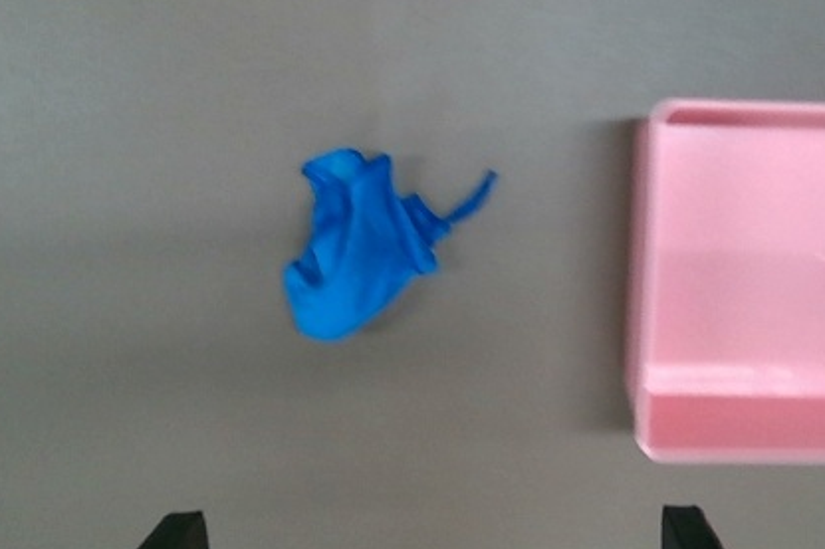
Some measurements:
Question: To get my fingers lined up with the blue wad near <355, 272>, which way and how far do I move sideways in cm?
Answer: left: 8 cm

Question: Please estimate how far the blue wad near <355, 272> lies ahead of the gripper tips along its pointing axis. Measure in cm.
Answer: 41 cm

